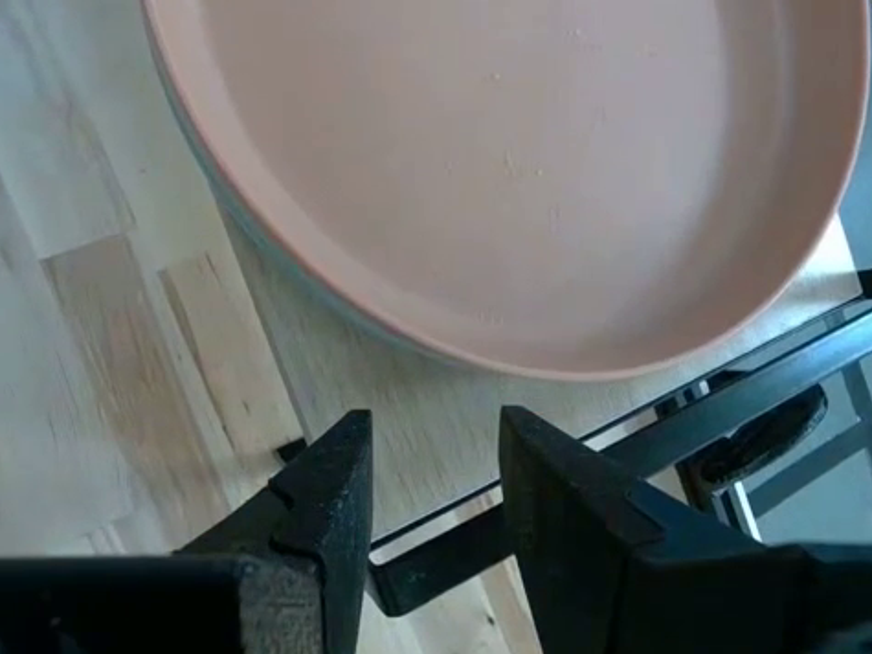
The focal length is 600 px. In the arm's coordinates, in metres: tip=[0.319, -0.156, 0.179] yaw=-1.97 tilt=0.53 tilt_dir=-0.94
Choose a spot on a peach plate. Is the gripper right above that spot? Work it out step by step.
Peach plate: at (520, 149)
Going straight down, the gripper lands at: (293, 402)
Error right in the image: about 0.033 m
Error up in the image: about 0.068 m
Image right, in the arm's axes = (cos(yaw), sin(yaw)) = (cos(-1.97), sin(-1.97)) = (-0.389, -0.921)
Image up, in the arm's axes = (-sin(yaw), cos(yaw)) = (0.921, -0.389)
Move = error right * image right + error up * image up = 0.033 * (-0.389, -0.921) + 0.068 * (0.921, -0.389) = (0.050, -0.057) m
Target = tip + move = (0.319, -0.156) + (0.050, -0.057) = (0.369, -0.213) m
Distance to move = sqrt(0.050^2 + (-0.057)^2) = 0.076 m
Lined up (within 0.02 m)? 0.076 >= 0.02, so no
